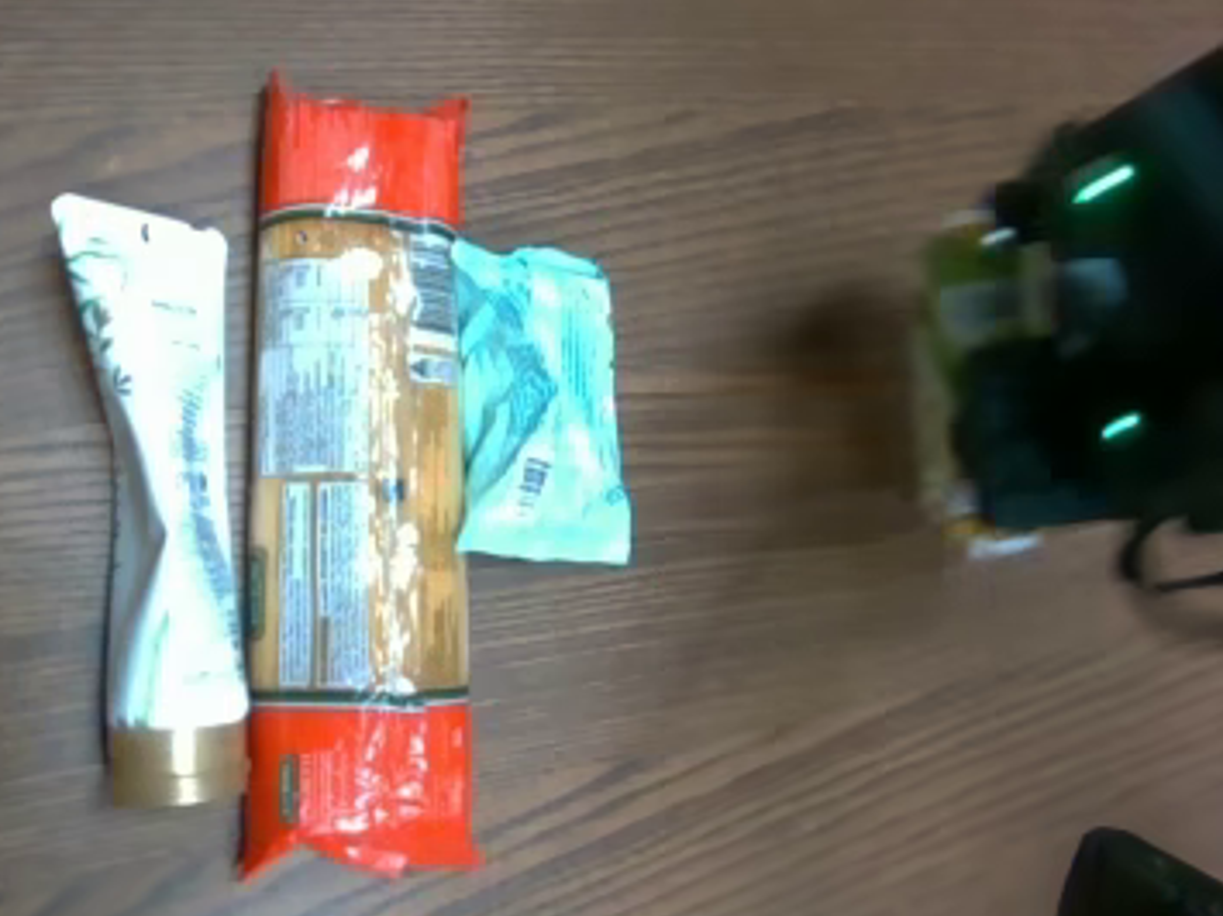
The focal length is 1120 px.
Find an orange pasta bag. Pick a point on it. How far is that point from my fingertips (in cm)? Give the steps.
Where the fingertips would meet: pixel (437, 891), depth ≈ 9.5 cm
Orange pasta bag: pixel (356, 573), depth ≈ 40.6 cm
Ahead = object depth - fingertip depth = 40.6 - 9.5 = 31.1 cm
Right of the fingertips ≈ -3.2 cm
Down from the fingertips ≈ -0.6 cm
Total distance = √(ahead² + right² + down²) = √(31.1² + (-3.2)² + (-0.6)²) = 31.3 cm
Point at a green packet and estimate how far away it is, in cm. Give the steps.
Position in the image: (539, 428)
Edge pixels: (540, 248), (544, 558)
Apparent size = √((544 - 540)² + (558 - 248)²) = 310 px
Real size ≈ 12.3 cm
Depth = focal length · real size / apparent size = 1120 · 12.3 / 310 = 44.4 cm
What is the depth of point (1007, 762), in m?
0.524
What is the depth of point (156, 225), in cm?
41.0
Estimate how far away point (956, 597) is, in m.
0.528
